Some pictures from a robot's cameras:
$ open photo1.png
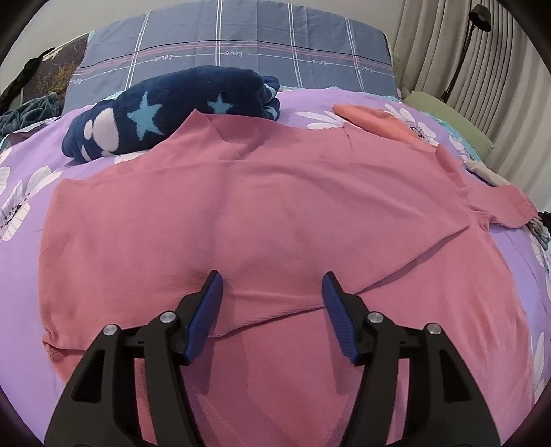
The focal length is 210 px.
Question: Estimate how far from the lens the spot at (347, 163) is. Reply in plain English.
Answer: 19.3 cm or so.

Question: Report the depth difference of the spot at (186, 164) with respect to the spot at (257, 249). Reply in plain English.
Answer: The spot at (186, 164) is farther by 3.8 cm.

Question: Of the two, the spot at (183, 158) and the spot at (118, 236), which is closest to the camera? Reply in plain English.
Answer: The spot at (118, 236) sits closer.

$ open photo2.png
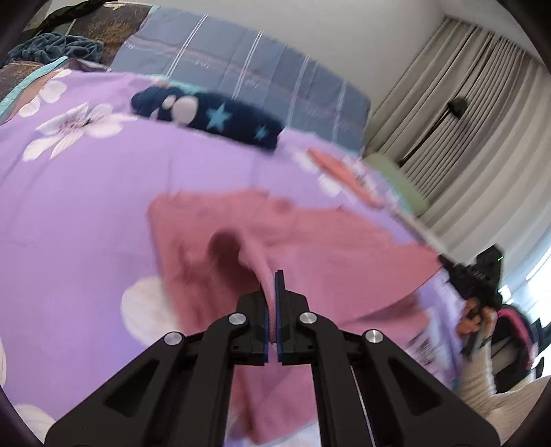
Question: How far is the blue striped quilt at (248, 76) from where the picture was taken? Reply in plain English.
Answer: Around 81.3 cm.

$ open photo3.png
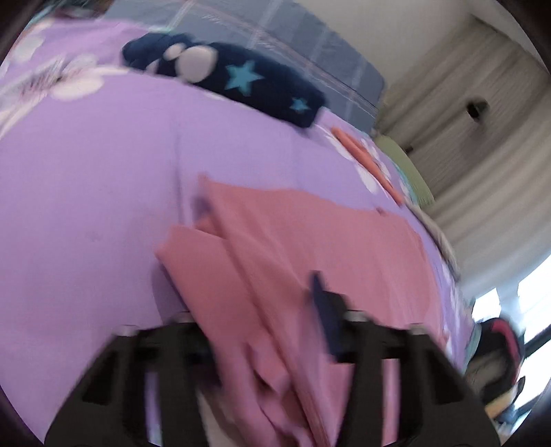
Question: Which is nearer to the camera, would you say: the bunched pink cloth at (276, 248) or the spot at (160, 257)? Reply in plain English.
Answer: The spot at (160, 257), by the look of it.

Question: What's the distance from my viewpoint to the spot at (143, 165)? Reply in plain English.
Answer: Roughly 12.4 cm.

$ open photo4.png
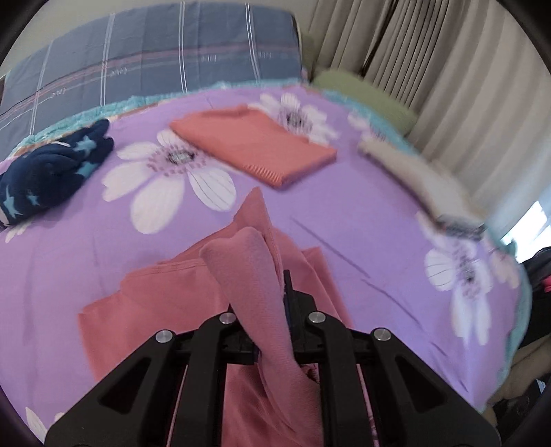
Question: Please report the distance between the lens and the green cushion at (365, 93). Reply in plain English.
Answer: It's 75.5 cm away.

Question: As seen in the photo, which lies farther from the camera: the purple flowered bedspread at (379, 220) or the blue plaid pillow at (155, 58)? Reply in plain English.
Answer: That's the blue plaid pillow.

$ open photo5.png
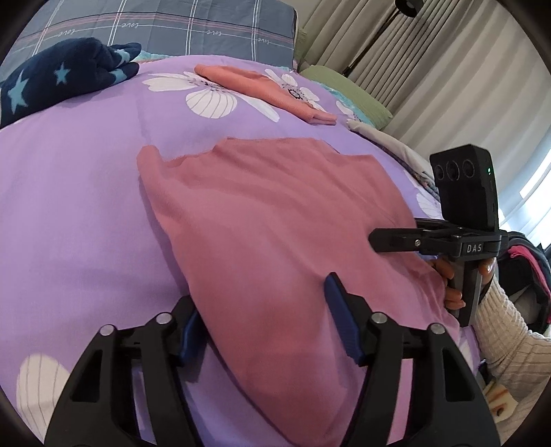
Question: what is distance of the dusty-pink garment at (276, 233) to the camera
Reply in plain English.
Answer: 11.9 cm.

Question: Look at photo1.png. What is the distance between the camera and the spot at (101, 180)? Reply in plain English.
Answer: About 14.7 cm from the camera.

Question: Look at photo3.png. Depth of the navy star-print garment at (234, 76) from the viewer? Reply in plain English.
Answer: It's about 25.5 cm away.

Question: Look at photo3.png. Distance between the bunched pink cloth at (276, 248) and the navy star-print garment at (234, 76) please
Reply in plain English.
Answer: Best guess: 26.8 cm.

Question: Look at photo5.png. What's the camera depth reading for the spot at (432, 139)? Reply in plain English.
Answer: Roughly 81.1 cm.

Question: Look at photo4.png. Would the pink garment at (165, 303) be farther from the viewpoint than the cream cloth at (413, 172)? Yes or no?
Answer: no

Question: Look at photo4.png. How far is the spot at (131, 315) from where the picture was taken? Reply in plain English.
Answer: Roughly 13.3 cm from the viewpoint.

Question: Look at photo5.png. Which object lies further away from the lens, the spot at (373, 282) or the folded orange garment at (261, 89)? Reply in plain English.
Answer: The folded orange garment at (261, 89) is deeper.

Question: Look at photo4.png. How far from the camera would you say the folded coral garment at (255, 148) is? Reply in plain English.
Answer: That's 30.9 cm.

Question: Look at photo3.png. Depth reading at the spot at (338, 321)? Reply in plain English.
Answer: About 7.8 cm from the camera.

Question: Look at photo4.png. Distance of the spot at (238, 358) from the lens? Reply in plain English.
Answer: It's about 6.7 cm away.

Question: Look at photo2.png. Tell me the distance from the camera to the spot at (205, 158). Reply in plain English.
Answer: Maybe 31.5 cm.

